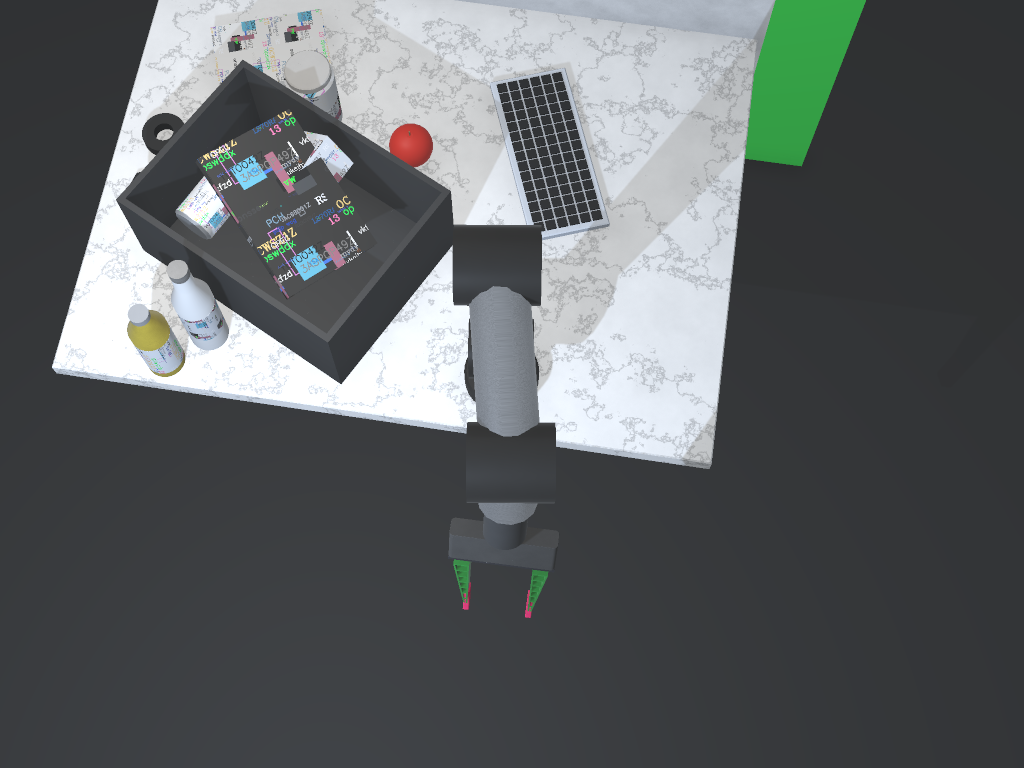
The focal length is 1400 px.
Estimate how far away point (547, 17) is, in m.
2.411
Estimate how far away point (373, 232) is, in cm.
226.2
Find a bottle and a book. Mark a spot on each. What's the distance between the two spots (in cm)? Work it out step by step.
Bottle: pixel (197, 308), depth ~ 205.7 cm
Book: pixel (286, 203), depth ~ 207.1 cm
Offset across the image ~ 20.2 cm
Depth offset = 207.1 - 205.7 = 1.4 cm
Total distance = sqrt(offset across the image**2 + depth offset**2) = sqrt(20.2**2 + 1.4**2) = 20.2 cm
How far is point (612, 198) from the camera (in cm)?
228.8
